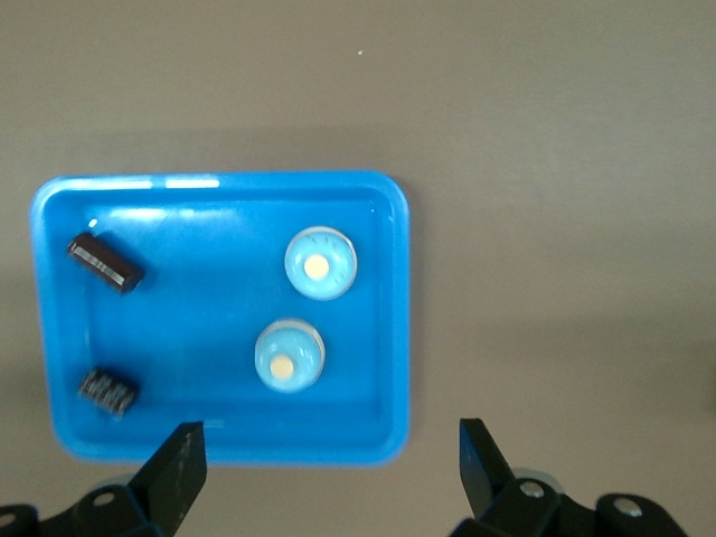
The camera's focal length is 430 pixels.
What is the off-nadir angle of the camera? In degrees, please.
~8 deg
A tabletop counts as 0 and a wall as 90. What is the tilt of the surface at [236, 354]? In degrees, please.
~1 deg
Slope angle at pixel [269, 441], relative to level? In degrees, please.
~69 deg
